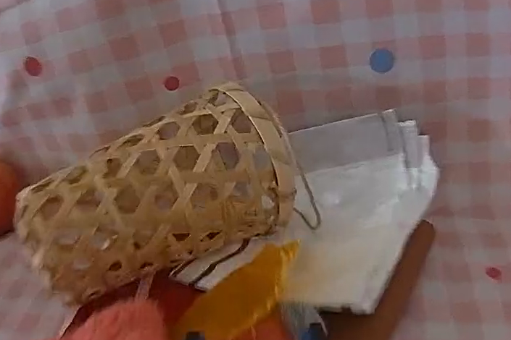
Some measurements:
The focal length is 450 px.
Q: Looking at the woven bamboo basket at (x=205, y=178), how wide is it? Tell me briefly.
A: roughly 2.8 in
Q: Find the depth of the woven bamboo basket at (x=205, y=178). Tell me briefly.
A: Depth: 8.3 in.
